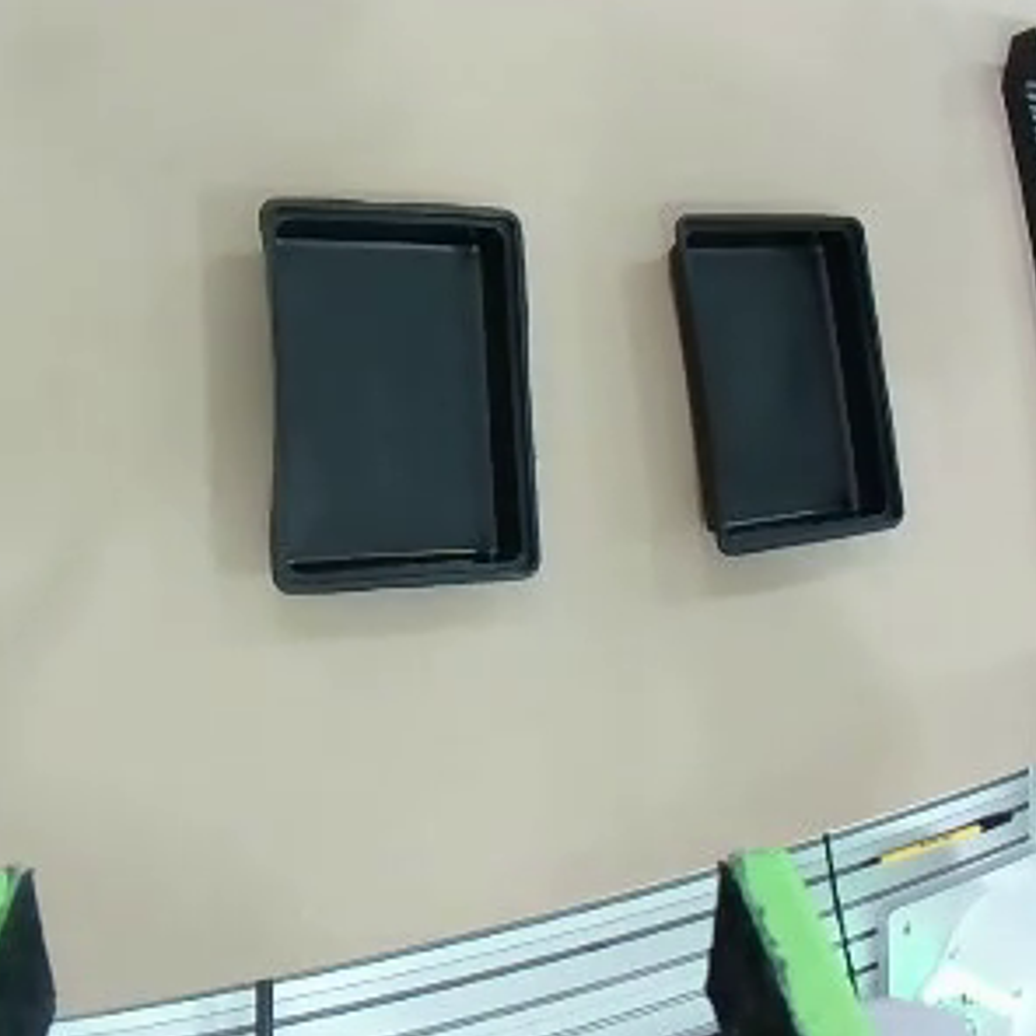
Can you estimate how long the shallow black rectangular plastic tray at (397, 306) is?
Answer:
0.188 m
